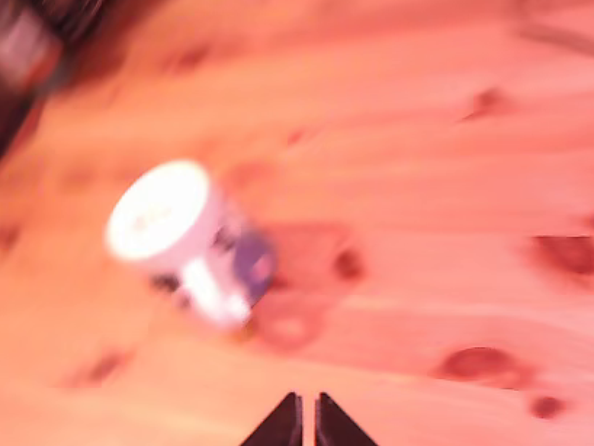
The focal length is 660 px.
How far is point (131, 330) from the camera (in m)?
0.475
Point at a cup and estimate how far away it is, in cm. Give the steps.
Position in the image: (173, 227)
Edge pixels: (128, 190), (267, 288)
Size in pixels = √((267 - 128)² + (288 - 190)²) = 170 px
True size ≈ 11.0 cm
Distance = focal length × true size / size in pixels = 660 × 11.0 / 170 = 42.7 cm
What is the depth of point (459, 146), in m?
0.437
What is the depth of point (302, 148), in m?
0.500
